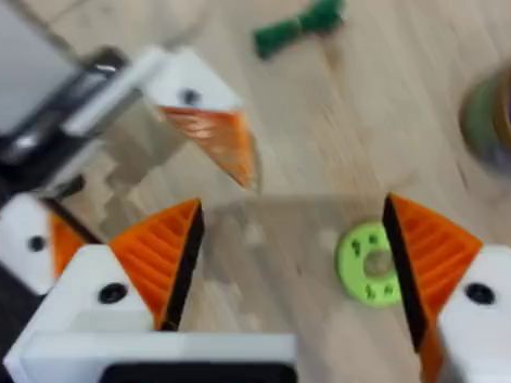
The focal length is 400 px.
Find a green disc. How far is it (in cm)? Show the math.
Position in the image: (374, 291)
Endpoints: (356, 227), (375, 306)
Size in pixels = sqrt((375 - 356)^2 + (306 - 227)^2) = 81 px
Real size: about 8.6 cm
Depth = focal length * real size / size in pixels = 400 * 8.6 / 81 = 42.5 cm
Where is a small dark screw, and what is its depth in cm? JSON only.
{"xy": [478, 292], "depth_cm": 12.7}
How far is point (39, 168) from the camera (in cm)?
24.6
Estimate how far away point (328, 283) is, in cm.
43.5
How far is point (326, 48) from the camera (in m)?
0.43
